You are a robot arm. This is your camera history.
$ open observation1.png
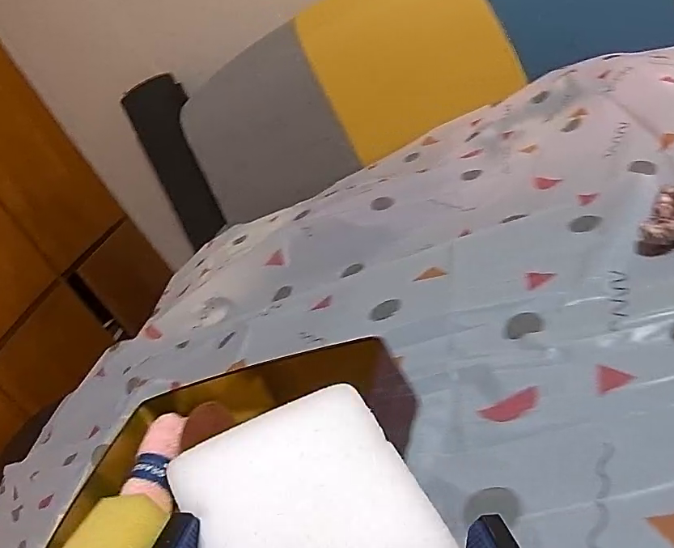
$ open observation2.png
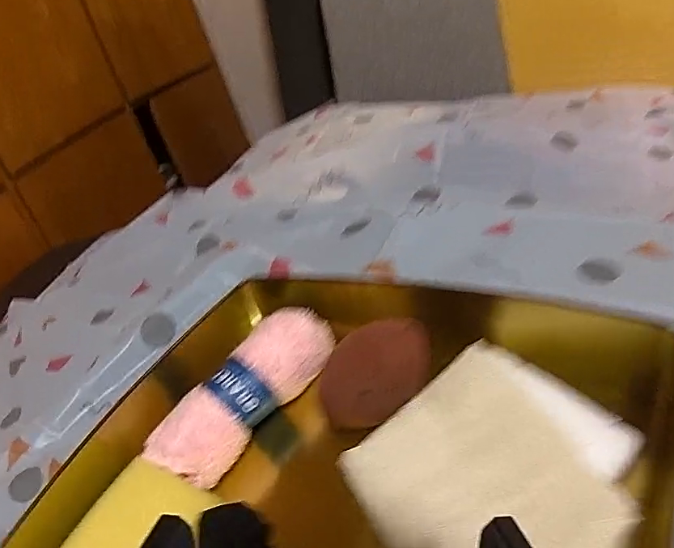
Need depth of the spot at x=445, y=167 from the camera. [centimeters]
55.3
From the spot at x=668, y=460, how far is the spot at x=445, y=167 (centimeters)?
43.5
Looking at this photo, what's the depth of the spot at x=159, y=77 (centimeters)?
124.6
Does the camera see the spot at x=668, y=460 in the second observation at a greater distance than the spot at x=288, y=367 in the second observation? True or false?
false
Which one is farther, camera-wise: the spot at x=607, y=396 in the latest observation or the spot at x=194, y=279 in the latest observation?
spot at x=194, y=279 in the latest observation
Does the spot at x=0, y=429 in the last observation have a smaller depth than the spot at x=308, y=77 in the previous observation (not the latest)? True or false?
true
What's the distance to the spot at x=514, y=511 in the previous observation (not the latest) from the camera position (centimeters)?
21.6
